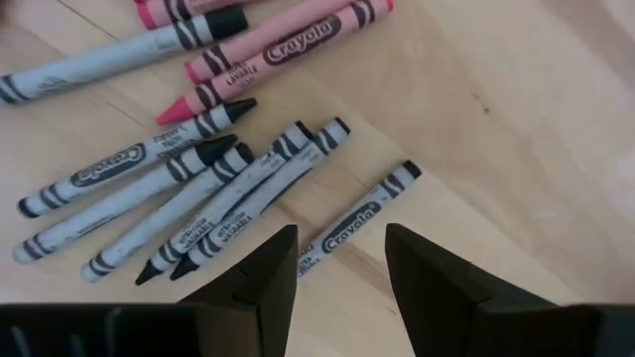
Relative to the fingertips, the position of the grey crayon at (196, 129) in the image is higher.
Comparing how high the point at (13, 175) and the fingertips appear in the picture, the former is higher.
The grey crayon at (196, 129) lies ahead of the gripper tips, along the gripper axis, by 17 millimeters.
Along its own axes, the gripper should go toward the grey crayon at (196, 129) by 53 millimeters left and 33 millimeters up.
